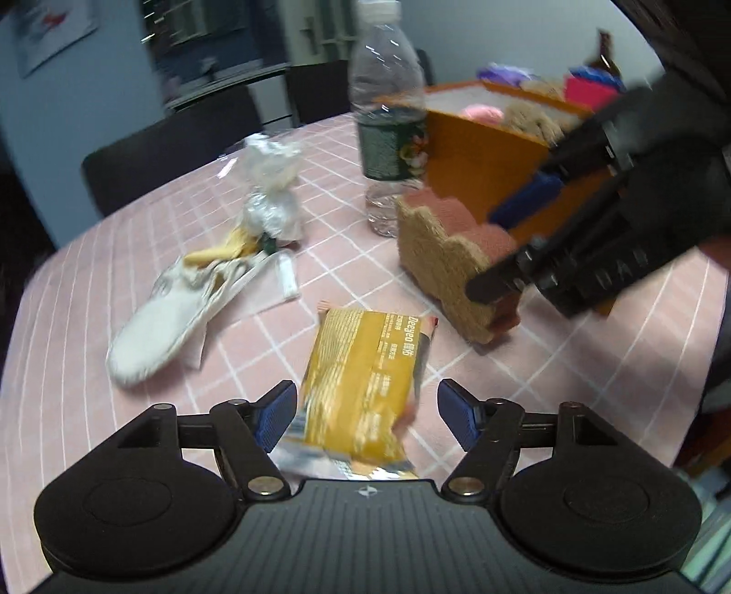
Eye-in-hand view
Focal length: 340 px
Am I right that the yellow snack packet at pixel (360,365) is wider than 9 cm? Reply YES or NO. NO
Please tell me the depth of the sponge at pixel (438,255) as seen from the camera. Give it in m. about 0.21 m
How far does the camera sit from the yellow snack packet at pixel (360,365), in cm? about 19 cm
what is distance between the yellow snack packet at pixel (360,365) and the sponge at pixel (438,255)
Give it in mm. about 82 mm
